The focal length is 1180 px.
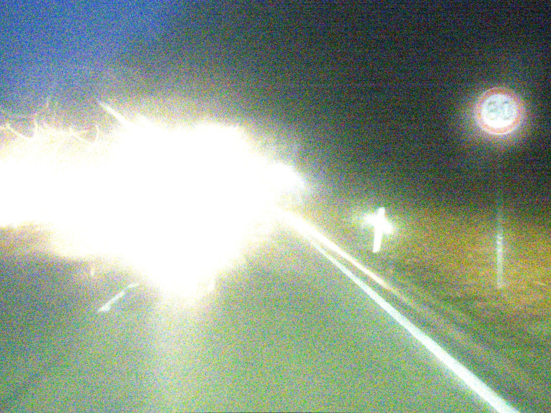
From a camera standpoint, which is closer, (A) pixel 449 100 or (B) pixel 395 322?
(B) pixel 395 322

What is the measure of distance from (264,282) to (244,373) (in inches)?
362

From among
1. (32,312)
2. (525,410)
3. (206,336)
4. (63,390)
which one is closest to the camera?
(525,410)

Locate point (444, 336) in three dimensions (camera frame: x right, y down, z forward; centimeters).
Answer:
(173, 132, 1206)

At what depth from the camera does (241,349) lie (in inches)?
432

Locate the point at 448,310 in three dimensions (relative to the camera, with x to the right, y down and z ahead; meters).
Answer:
(2.00, 1.19, 13.71)

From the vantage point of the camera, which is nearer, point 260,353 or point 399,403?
point 399,403

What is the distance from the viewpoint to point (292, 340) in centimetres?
1170

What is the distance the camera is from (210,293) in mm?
16912

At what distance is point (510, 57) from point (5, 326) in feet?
22.7

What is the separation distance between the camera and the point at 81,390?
8615 millimetres

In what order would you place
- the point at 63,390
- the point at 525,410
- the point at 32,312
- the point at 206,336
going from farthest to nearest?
the point at 32,312 > the point at 206,336 > the point at 63,390 > the point at 525,410

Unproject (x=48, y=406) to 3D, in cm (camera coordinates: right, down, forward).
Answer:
(-155, 135, 803)

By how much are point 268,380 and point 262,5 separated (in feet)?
118

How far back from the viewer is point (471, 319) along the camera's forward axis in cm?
1259

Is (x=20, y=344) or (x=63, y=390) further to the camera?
(x=20, y=344)

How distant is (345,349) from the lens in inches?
438

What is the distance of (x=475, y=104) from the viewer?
14.8m

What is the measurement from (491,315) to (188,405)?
5.56 meters

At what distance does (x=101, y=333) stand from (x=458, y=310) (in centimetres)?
406

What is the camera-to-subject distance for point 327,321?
13.3 m

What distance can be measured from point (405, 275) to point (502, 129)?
392cm

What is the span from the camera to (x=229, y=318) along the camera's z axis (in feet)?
44.7
